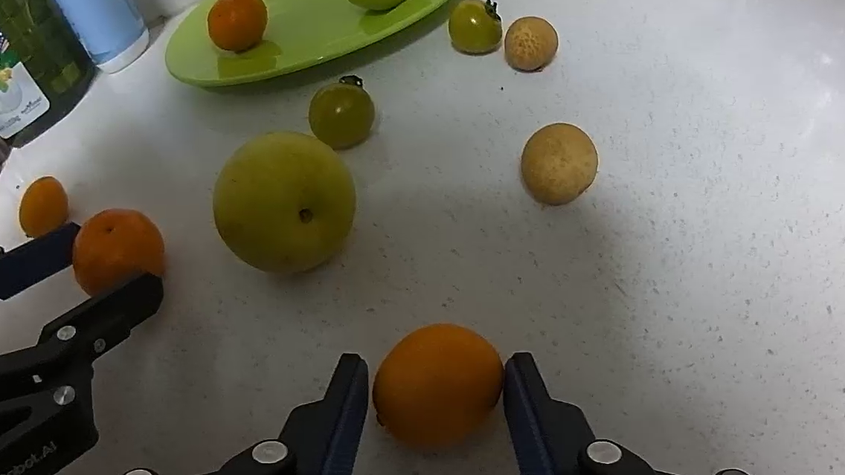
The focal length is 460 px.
teleop here, will the smaller orange fit between the pads at 7 cm open? Write 1 for yes and 0 for no. 1
What's the range from the camera to the smaller orange? Give it in centimeters. 10.9 cm from the camera.
